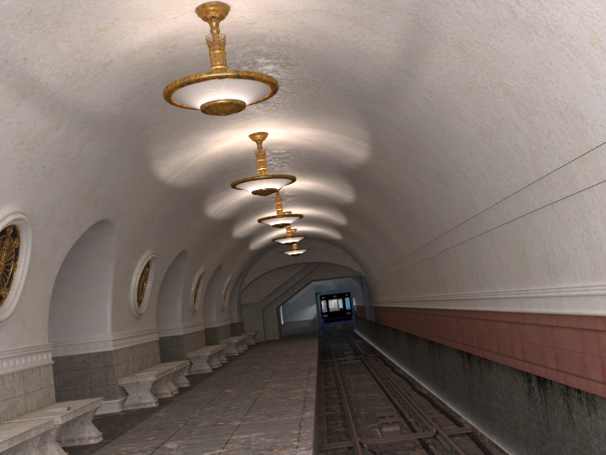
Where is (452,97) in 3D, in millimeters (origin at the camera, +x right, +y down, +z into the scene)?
(1418, -1230, 7027)

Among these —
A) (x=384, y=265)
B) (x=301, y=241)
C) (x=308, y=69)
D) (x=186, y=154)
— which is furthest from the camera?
(x=301, y=241)

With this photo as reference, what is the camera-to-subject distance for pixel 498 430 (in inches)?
410

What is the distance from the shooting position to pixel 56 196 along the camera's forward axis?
8494 millimetres

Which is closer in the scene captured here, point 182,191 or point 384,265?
point 182,191

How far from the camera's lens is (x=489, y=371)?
10.6 meters

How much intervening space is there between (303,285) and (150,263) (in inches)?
759

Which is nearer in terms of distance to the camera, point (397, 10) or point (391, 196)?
point (397, 10)

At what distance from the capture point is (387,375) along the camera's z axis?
1983 cm

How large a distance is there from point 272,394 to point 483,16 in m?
7.73

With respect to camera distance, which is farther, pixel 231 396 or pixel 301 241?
pixel 301 241

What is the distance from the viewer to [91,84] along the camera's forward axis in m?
7.21

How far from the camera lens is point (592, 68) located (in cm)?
461

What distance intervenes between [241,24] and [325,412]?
35.0 ft

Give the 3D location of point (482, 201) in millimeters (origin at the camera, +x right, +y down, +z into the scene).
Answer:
(2080, -295, 8526)

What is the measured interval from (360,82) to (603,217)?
3545 mm

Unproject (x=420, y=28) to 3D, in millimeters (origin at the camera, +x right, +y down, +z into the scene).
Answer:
(967, -1631, 6107)

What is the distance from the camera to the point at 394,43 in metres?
6.73

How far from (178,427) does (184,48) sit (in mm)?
4611

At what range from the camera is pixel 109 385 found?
11779mm

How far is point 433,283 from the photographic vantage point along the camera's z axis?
14.1m

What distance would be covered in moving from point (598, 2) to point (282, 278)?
1085 inches

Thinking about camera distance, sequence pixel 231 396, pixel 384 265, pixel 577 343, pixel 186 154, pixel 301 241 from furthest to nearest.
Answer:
pixel 301 241 → pixel 384 265 → pixel 231 396 → pixel 186 154 → pixel 577 343
